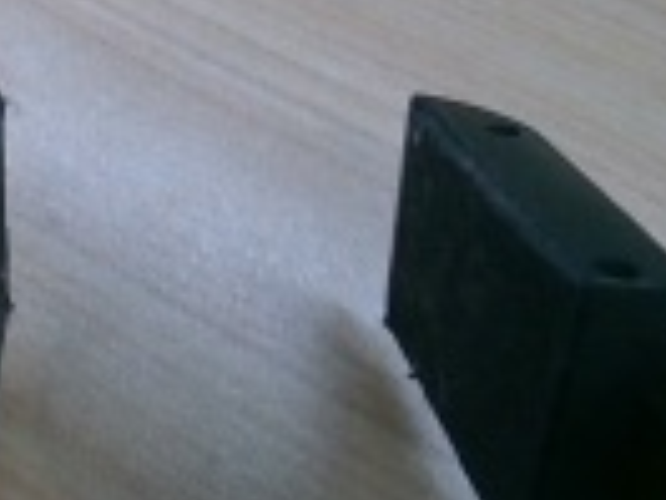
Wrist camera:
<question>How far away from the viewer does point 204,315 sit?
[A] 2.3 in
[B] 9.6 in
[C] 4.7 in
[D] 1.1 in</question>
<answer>[C]</answer>
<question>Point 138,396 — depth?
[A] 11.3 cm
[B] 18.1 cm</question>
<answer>[A]</answer>
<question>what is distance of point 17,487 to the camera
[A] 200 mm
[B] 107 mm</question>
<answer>[B]</answer>
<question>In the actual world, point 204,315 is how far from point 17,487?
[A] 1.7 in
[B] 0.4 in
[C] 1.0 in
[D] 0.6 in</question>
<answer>[C]</answer>
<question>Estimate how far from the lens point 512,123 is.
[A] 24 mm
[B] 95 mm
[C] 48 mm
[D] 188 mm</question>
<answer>[B]</answer>
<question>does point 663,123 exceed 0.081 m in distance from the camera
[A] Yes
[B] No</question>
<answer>[A]</answer>
